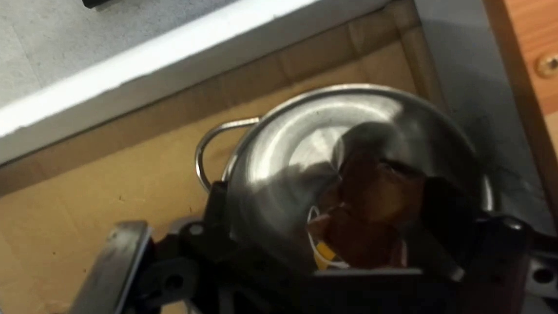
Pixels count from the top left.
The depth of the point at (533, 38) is one hundred nine millimetres.
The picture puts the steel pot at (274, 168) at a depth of one hundred ninety-nine millimetres.
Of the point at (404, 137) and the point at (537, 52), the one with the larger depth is the point at (404, 137).
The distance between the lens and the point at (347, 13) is one hundred seventy-two millimetres.
